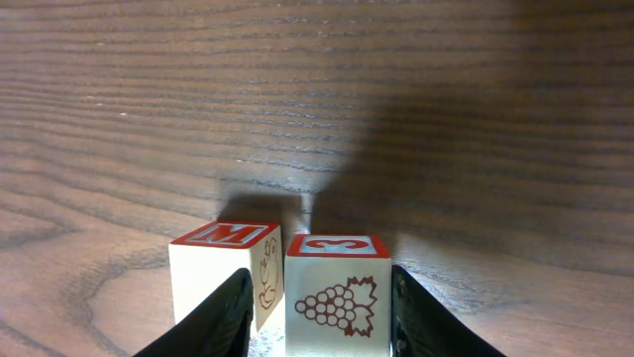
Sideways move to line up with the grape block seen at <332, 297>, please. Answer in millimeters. right by 5
